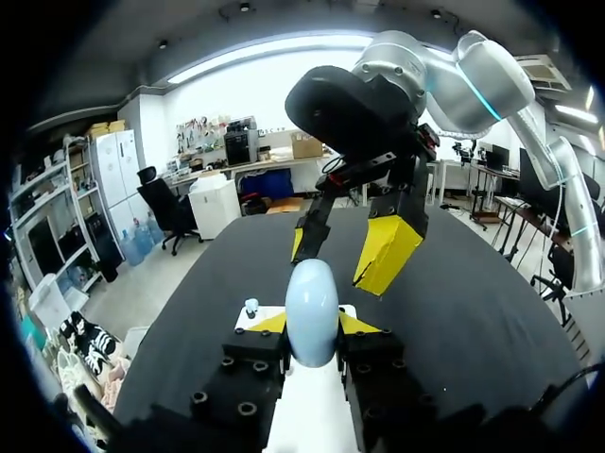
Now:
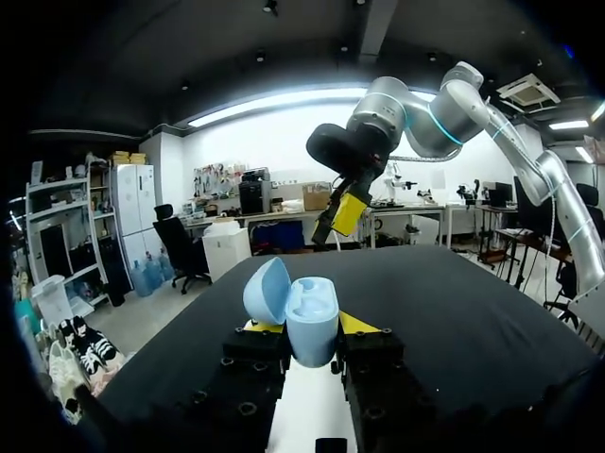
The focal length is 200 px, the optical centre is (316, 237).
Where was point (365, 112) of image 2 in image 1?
[382, 64]
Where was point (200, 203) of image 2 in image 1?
[185, 159]
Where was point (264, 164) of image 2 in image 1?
[250, 114]
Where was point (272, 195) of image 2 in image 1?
[259, 144]
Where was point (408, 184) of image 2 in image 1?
hidden
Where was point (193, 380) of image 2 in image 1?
[197, 389]
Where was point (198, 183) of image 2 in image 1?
[181, 139]
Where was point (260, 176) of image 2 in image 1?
[246, 125]
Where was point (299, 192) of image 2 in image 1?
[287, 139]
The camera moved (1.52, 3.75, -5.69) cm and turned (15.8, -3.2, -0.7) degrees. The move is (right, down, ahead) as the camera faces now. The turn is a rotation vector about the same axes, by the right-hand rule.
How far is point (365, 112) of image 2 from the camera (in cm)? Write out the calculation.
Match in image 1: (382, 64)
Lens distortion: too large to triangulate
Depth by eye ~ 26.2 cm
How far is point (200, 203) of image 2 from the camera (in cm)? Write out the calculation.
Match in image 1: (185, 159)
Lens distortion: too large to triangulate
Depth by eye ~ 313.6 cm
